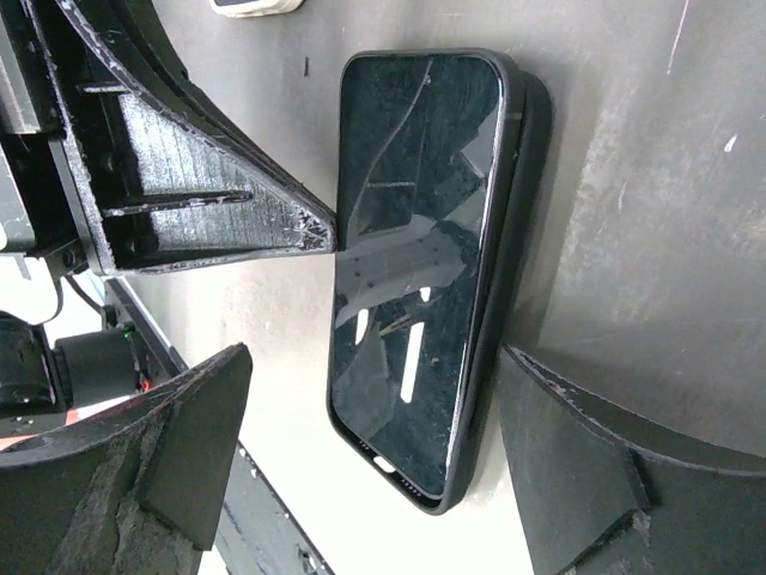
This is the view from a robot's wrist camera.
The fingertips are 3.2 centimetres off the work surface.
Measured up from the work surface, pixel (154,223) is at 6.9 centimetres.
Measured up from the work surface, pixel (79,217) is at 9.2 centimetres.
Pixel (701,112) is 0.0 centimetres above the work surface.
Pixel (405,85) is 2.0 centimetres above the work surface.
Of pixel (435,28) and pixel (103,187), pixel (103,187) is higher.
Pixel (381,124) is 2.0 centimetres above the work surface.
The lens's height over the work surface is 12.6 centimetres.
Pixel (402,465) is 1.5 centimetres above the work surface.
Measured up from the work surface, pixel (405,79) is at 2.0 centimetres.
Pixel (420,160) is 2.0 centimetres above the work surface.
